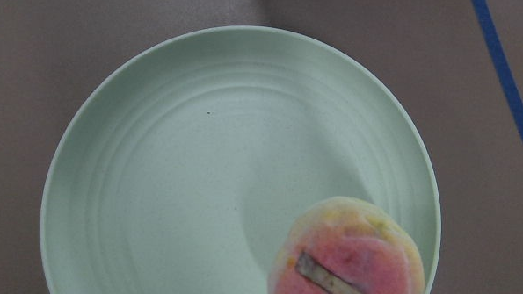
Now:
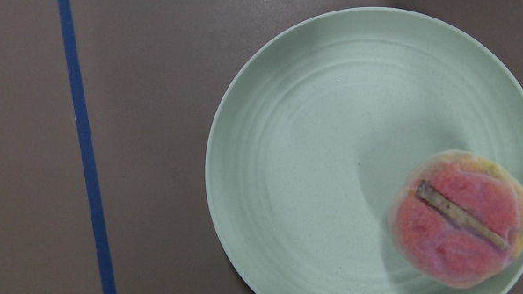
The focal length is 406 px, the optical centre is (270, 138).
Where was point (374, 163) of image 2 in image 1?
[253, 206]
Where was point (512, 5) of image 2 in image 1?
[400, 15]
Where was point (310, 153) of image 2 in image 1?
[180, 199]
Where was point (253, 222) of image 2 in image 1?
[112, 289]
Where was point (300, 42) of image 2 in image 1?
[155, 70]
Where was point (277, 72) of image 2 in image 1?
[131, 107]
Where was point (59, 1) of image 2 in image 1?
out of view
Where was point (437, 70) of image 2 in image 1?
[318, 94]
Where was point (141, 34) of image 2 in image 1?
out of view
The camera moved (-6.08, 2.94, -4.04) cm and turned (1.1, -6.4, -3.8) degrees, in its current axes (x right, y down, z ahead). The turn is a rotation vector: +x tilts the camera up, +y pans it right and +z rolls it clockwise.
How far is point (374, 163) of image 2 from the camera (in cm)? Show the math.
Same point in image 1: (253, 206)
Lens distortion: small
Corrected for the turn = (253, 206) rotated by (-1.1, 6.4, 3.8) degrees = (294, 214)
Parallax in x = 294 - 374 = -80 px
Pixels from centre = 294 - 270 = 24 px
Depth = (focal length × move right - pixels from centre × move ahead) / parallax = (406 × (-6.08) - 24 × (-4.04)) / (-80) = (-2468.48 - (-96.96)) / (-80) = -2371.52 / (-80) = 29.6 cm
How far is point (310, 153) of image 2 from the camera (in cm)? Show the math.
Same point in image 1: (180, 199)
Lens distortion: small
Corrected for the turn = (180, 199) rotated by (-1.1, 6.4, 3.8) degrees = (222, 201)
Parallax in x = 222 - 310 = -88 px
Pixels from centre = 222 - 270 = -48 px
Depth = (focal length × move right - pixels from centre × move ahead) / parallax = (406 × (-6.08) - (-48) × (-4.04)) / (-88) = (-2468.48 - 193.92) / (-88) = -2662.4 / (-88) = 30.3 cm
